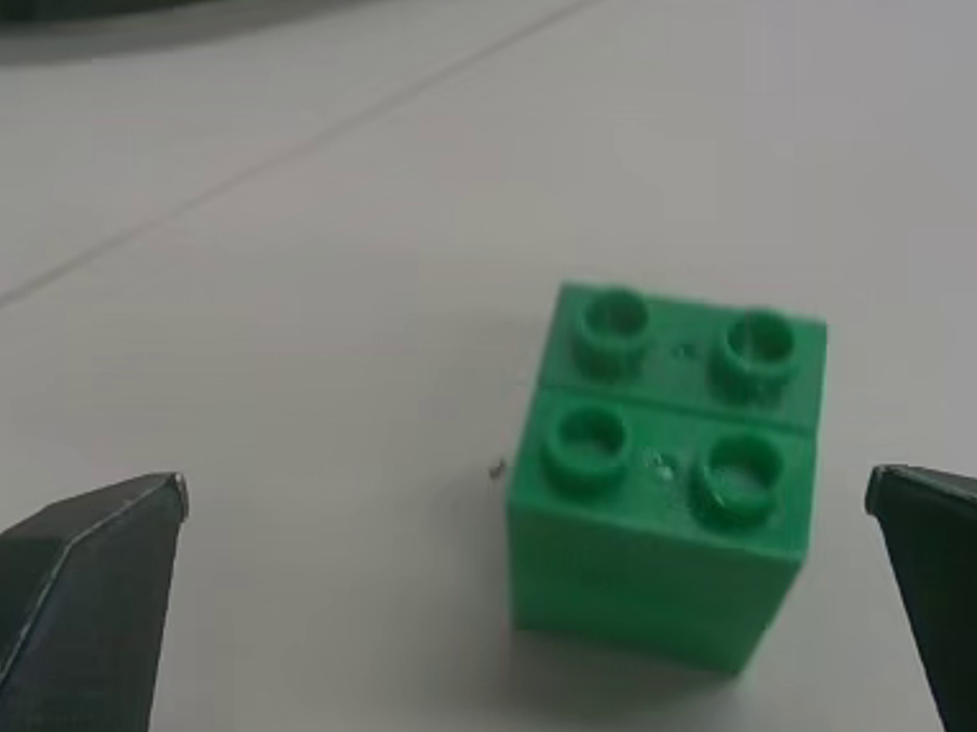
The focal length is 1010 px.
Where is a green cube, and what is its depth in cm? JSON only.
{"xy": [664, 465], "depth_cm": 10.3}
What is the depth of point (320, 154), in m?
0.179
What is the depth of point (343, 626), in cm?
12.2
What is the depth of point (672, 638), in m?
0.116
